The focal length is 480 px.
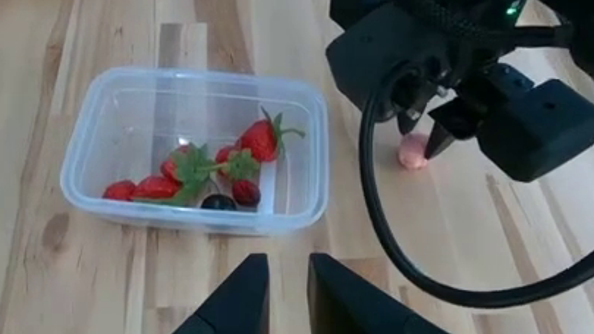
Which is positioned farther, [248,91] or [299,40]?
[299,40]

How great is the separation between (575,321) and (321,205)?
19.4 cm

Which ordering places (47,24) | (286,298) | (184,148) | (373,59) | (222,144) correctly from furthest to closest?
(47,24) > (222,144) > (184,148) > (286,298) > (373,59)

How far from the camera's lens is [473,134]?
1.026 ft

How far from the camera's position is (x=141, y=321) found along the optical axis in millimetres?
293

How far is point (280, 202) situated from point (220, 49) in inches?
6.82

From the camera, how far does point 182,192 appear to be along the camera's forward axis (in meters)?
0.331

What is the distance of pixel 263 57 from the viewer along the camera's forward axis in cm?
44.3

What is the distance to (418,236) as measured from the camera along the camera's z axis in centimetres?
35.9

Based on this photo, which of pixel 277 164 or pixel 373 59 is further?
pixel 277 164

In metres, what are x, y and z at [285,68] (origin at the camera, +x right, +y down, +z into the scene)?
(-0.012, -0.090, 0.440)

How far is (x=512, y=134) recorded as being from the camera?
0.945 feet

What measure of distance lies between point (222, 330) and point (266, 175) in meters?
0.299

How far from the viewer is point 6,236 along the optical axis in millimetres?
311

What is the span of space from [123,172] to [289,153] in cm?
12.9

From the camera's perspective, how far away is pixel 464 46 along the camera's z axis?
276 mm

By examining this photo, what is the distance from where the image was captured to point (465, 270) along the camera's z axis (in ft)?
1.143

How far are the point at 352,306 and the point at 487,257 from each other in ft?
1.022

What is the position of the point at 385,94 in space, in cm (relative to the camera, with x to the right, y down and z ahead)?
(4.9, -4.1, 28.0)

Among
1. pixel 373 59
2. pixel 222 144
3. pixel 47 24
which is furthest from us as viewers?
pixel 47 24

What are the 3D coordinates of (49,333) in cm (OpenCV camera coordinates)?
(-15.7, 10.6, 27.9)

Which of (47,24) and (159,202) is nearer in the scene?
(159,202)

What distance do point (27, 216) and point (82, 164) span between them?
2.67 inches
